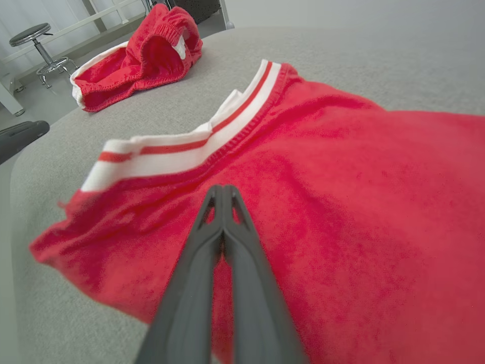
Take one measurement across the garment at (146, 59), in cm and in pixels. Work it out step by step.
True size ≈ 18.5 cm
Opposite edges: (85, 110), (193, 21)
Size in pixels = √((193 − 85)² + (110 − 21)²) = 140 px
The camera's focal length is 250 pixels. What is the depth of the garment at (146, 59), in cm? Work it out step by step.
Depth = focal length × true size / size in pixels = 250 × 18.5 / 140 = 33.0 cm
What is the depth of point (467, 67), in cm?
19.4
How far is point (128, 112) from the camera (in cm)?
29.5
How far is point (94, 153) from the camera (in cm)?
24.8
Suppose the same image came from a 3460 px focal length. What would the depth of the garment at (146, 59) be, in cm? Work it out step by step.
Depth = focal length × true size / size in pixels = 3460 × 18.5 / 140 = 457.2 cm
